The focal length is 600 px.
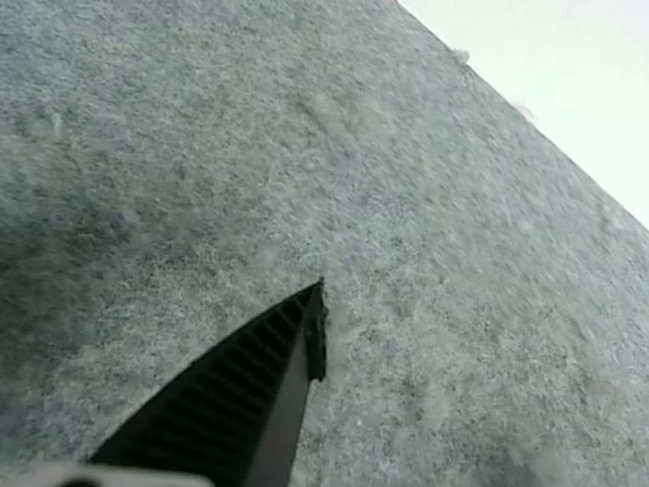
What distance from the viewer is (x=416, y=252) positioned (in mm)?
294

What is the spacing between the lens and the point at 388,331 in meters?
0.26

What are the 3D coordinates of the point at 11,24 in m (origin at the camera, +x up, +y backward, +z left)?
(0.084, -0.233, 0.121)

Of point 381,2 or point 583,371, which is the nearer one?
point 583,371

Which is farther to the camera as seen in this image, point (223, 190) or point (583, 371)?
point (583, 371)

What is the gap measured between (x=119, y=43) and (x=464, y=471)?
0.23 m

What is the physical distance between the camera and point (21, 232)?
194 mm

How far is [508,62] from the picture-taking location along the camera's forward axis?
0.42m

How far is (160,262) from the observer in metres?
0.21

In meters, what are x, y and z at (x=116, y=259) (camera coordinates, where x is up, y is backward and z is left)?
(-0.005, -0.207, 0.070)

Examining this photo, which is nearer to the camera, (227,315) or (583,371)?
(227,315)

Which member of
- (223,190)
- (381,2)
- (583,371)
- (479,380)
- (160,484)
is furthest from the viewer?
(381,2)

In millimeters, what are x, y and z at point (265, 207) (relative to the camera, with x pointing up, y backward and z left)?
(15, -256, 25)

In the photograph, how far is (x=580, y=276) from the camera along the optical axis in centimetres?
36.7

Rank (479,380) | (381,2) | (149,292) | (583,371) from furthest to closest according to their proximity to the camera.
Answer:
(381,2) → (583,371) → (479,380) → (149,292)

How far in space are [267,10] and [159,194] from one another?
0.503ft

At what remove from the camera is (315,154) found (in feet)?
0.95

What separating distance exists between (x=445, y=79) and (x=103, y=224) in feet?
0.89

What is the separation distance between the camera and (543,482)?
0.857 ft

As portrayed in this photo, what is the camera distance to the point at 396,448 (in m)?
0.23

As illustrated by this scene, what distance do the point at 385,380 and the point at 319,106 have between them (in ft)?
0.48

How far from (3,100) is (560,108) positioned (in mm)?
360

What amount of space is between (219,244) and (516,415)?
0.15m
